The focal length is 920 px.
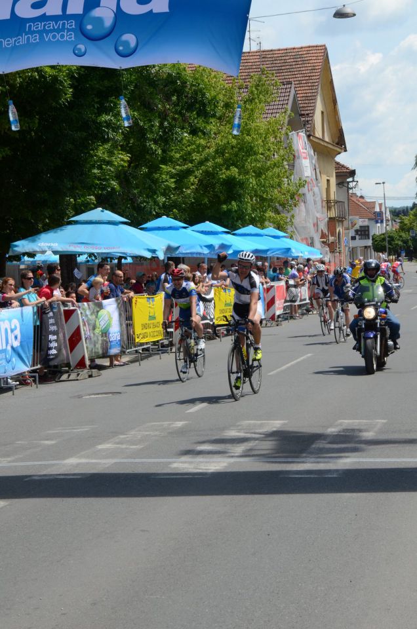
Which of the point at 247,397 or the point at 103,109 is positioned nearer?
the point at 247,397

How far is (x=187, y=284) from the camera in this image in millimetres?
14578

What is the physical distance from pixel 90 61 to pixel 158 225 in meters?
12.7

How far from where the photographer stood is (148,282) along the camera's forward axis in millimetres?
25234

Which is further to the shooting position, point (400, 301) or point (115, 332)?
point (400, 301)

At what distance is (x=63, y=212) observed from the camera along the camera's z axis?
74.4 ft

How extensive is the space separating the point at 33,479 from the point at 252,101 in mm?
32165

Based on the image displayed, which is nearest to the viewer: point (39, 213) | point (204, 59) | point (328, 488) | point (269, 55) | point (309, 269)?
point (328, 488)

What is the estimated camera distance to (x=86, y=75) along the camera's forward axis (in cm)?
2186

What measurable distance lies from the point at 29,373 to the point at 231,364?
4.92m

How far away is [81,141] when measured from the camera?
22094mm

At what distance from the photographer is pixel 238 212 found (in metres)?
36.6

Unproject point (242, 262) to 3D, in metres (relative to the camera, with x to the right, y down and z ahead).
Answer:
(0.45, -0.69, 12.24)

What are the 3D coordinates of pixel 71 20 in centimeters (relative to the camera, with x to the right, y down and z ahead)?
(-181, -387, 1209)

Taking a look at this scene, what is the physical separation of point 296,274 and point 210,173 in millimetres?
6720

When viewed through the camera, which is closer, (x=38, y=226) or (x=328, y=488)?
(x=328, y=488)

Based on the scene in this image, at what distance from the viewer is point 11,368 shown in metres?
14.7

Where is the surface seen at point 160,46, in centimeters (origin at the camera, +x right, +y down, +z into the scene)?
(-62, -348, 1195)

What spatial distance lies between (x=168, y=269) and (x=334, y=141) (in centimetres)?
4351

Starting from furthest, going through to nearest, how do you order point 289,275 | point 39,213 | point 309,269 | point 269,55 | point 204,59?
point 269,55
point 309,269
point 289,275
point 39,213
point 204,59

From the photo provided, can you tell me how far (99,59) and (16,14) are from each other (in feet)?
4.26

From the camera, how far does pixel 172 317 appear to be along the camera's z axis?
21.2 meters

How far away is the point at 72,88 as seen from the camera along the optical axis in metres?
21.5
